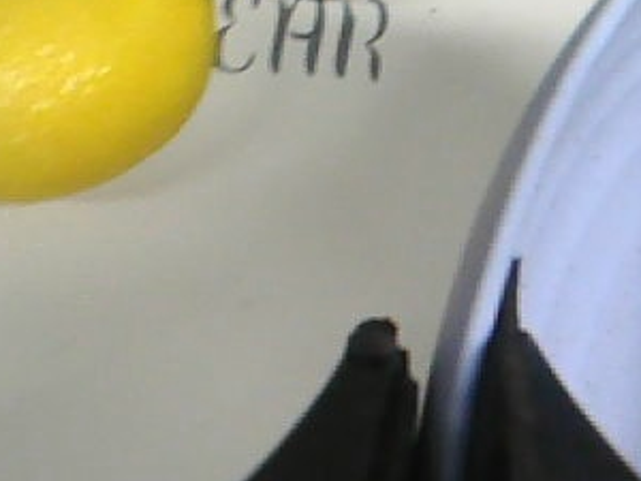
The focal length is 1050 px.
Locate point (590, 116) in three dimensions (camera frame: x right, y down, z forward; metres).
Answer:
(0.044, -0.020, 0.168)

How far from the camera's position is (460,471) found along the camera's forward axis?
0.109m

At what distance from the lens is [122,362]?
0.273m

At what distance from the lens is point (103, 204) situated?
0.284 m

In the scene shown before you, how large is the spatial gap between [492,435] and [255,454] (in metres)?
0.184

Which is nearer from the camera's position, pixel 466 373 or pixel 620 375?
pixel 466 373

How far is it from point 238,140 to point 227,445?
8.6 cm

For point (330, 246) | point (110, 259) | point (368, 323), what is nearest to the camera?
point (368, 323)

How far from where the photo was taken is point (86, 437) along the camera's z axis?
0.264m

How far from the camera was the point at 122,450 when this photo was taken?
26.6cm

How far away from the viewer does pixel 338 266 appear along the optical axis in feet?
1.003

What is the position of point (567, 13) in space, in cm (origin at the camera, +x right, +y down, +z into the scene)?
(9.0, -8.3, 37.4)

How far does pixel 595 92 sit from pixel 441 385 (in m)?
0.070

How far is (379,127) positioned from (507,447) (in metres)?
0.241

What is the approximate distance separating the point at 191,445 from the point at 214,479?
0.034 ft

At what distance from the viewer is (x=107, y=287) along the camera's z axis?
27.8 centimetres

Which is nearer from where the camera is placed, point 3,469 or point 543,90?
point 543,90

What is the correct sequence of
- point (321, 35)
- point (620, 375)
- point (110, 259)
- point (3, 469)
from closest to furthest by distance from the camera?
point (620, 375) < point (3, 469) < point (110, 259) < point (321, 35)

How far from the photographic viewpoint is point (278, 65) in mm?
319

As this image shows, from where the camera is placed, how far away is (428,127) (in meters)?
0.334

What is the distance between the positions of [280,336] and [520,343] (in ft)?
0.608

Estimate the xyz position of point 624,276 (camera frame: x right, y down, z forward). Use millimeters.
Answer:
(53, 7, 179)

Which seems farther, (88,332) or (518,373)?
(88,332)
